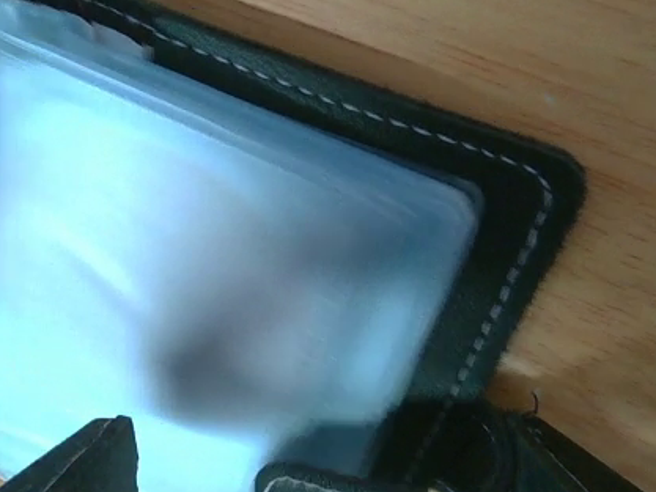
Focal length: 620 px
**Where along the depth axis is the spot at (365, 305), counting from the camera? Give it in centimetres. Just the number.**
8.2

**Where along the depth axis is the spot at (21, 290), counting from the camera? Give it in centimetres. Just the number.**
10.0

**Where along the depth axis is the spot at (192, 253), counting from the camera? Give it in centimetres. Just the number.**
8.5

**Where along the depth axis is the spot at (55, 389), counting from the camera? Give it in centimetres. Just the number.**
10.7

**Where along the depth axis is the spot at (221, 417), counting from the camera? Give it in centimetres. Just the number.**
9.8

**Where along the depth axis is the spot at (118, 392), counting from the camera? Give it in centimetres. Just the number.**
10.2

